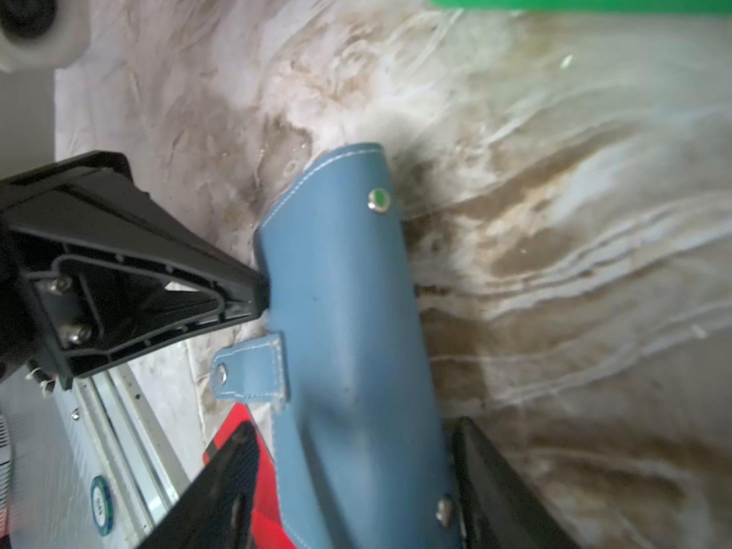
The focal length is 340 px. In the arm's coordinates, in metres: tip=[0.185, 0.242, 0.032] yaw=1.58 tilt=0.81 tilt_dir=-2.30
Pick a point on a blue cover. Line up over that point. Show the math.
Blue cover: at (364, 478)
Where the gripper would land: (358, 438)
Error right in the image ≈ 0.010 m
Error up in the image ≈ -0.002 m
Image right, in the arm's axes = (cos(yaw), sin(yaw)) = (cos(1.58), sin(1.58)) = (-0.009, 1.000)
Image up, in the arm's axes = (-sin(yaw), cos(yaw)) = (-1.000, -0.009)
Move = error right × image right + error up × image up = 0.010 × (-0.009, 1.000) + (-0.002) × (-1.000, -0.009) = (0.002, 0.010) m
Goal = tip + move = (0.185, 0.242) + (0.002, 0.010) = (0.187, 0.252) m
Length of the move = √(0.002² + 0.010²) = 0.010 m
Lined up already (within 0.02 m)? 0.010 < 0.02, so yes
